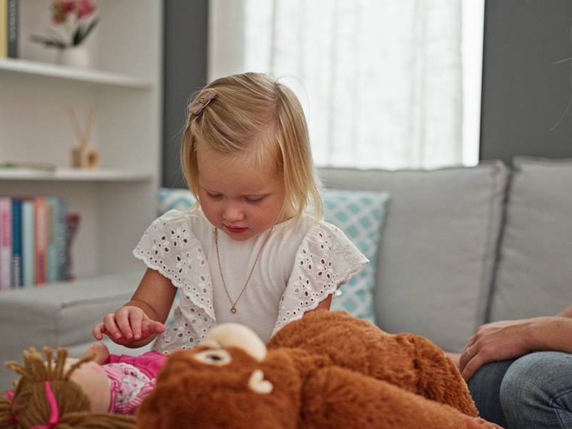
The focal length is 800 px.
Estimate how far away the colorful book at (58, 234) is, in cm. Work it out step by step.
Edge pixels: (57, 196), (57, 281)
Actual span ≈ 30.4 cm
Span in pixels = 281 - 196 = 85 px
Distance = focal length * actual span / span in pixels = 800 * 30.4 / 85 = 286.1 cm
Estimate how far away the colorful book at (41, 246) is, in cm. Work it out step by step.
Edge pixels: (40, 196), (41, 284)
Actual span ≈ 30.6 cm
Span in pixels = sqrt((41 - 40)^2 + (284 - 196)^2) = 88 px
Distance = focal length * actual span / span in pixels = 800 * 30.6 / 88 = 278.2 cm
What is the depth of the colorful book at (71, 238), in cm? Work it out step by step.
Edge pixels: (73, 212), (73, 279)
Actual span ≈ 25.7 cm
Span in pixels = 279 - 212 = 67 px
Distance = focal length * actual span / span in pixels = 800 * 25.7 / 67 = 306.9 cm
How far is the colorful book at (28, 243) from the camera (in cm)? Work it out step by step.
Edge pixels: (28, 200), (27, 287)
Actual span ≈ 29.7 cm
Span in pixels = sqrt((28 - 27)^2 + (287 - 200)^2) = 87 px
Distance = focal length * actual span / span in pixels = 800 * 29.7 / 87 = 273.1 cm
